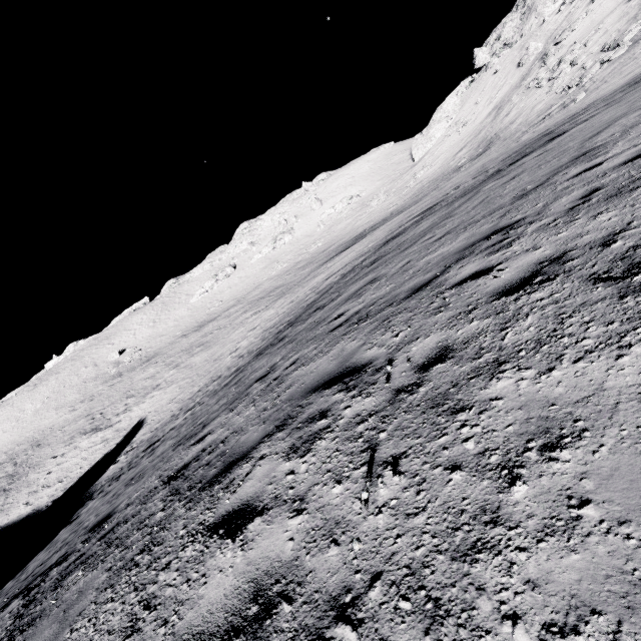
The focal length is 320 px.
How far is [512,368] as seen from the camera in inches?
93.7

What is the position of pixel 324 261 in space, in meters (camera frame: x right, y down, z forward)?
(0.42, -6.94, 37.97)

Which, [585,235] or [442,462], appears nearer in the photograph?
[442,462]

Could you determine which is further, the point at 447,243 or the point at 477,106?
the point at 477,106

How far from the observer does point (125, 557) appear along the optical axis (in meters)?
3.57

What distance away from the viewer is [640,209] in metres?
3.47

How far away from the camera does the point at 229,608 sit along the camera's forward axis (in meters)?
2.03

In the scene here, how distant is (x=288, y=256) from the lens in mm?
63781

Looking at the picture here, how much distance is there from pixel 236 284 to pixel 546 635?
69286 millimetres

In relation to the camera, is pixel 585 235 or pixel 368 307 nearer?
pixel 585 235

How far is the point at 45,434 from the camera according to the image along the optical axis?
143 feet

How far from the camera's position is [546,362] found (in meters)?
2.23

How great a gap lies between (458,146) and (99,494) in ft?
185

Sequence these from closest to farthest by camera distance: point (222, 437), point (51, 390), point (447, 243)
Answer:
point (222, 437) → point (447, 243) → point (51, 390)

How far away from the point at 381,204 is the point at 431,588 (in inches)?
2289

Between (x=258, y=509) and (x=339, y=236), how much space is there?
55.5 m

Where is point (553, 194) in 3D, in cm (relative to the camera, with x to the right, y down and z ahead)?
(432, -233, 595)

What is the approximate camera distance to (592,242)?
3420 millimetres

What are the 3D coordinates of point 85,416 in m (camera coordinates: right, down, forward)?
(-30.05, 12.24, 41.00)

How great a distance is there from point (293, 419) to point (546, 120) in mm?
37438

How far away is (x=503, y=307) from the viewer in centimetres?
321

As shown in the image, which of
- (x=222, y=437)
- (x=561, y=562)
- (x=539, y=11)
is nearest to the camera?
(x=561, y=562)

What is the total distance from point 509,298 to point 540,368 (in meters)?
1.31
